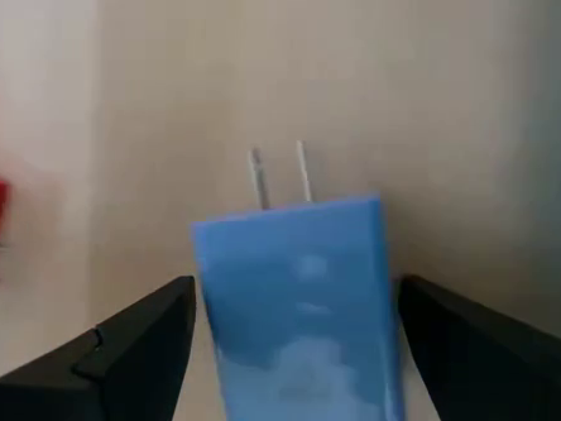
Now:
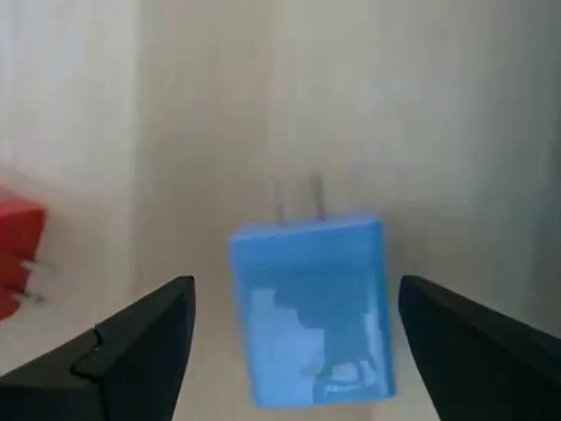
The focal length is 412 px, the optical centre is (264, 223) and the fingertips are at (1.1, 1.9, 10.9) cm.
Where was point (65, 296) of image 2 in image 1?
[22, 279]
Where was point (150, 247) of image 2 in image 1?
[110, 231]
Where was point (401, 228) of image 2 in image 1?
[405, 215]
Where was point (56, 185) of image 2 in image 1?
[20, 161]
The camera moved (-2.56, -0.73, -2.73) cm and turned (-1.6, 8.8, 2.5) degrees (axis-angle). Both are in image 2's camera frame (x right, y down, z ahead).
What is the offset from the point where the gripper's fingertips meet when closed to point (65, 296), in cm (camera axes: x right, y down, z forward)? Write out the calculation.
In image 1: (22, 279)
Lens distortion: small
With the camera's turn undone = (22, 279) rotated by (1.6, -8.8, -2.5) degrees = (-68, 286)
Disparity in x = -68 - 65 = -133 px
Pixels from centre = -68 - 264 = -332 px
Depth = (focal length * move right - pixels from centre * move ahead) / disparity = (412 * (-2.56) - (-332) * (-2.73)) / (-133) = (-1054.72 - 906.36) / (-133) = -1961.08 / (-133) = 14.7 cm
Right of the camera = (x - centre x) * depth / focal length = (65 - 264) * 14.7 / 412 = -7.1 cm
Down from the camera = (y - centre y) * depth / focal length = (296 - 223) * 14.7 / 412 = 2.6 cm
From the fingertips = (right, down, depth) - fingertips = (-7.1, 2.6, 14.7) - (1.1, 1.9, 10.9) = (-8.2, 0.7, 3.8) cm
Between the fingers? no
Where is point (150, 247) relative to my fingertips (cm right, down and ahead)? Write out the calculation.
In image 1: (110, 231)
Lens distortion: small
With the camera's turn undone = (110, 231) rotated by (1.6, -8.8, -2.5) degrees = (33, 228)
Disparity in x = 33 - 150 = -117 px
Pixels from centre = 33 - 264 = -231 px
Depth = (focal length * move right - pixels from centre * move ahead) / disparity = (412 * (-2.56) - (-231) * (-2.73)) / (-117) = (-1054.72 - 630.63) / (-117) = -1685.35 / (-117) = 14.4 cm
Right of the camera = (x - centre x) * depth / focal length = (150 - 264) * 14.4 / 412 = -4.0 cm
Down from the camera = (y - centre y) * depth / focal length = (247 - 223) * 14.4 / 412 = 0.8 cm
From the fingertips = (right, down, depth) - fingertips = (-4.0, 0.8, 14.4) - (1.1, 1.9, 10.9) = (-5.1, -1.1, 3.5) cm
Between the fingers? no
